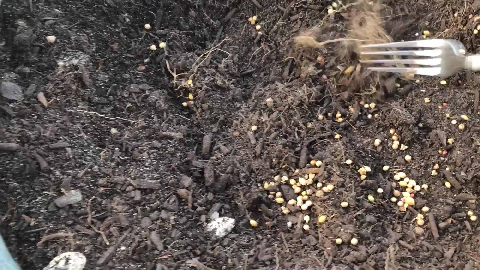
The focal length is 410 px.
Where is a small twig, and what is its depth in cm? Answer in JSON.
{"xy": [99, 115], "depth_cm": 24.4}
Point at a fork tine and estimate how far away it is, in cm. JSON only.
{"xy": [408, 44], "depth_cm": 25.3}
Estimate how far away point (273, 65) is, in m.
0.29
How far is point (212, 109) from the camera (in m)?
0.27
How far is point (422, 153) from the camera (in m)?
0.27
